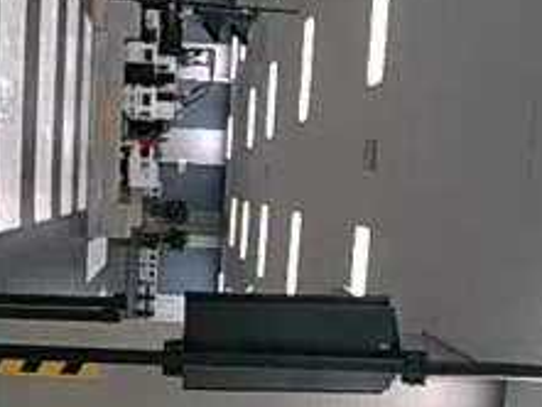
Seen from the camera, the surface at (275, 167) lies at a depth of eight hundred forty-four centimetres.
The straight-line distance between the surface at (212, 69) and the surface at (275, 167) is three hundred ninety-one centimetres.
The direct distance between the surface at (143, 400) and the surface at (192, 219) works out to nine hundred thirty-three centimetres.
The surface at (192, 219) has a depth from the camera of one thousand one hundred sixty-one centimetres.
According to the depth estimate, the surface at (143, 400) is two hundred thirty-seven centimetres from the camera.
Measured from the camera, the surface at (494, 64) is three hundred three centimetres away.
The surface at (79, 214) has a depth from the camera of five hundred ninety-seven centimetres.
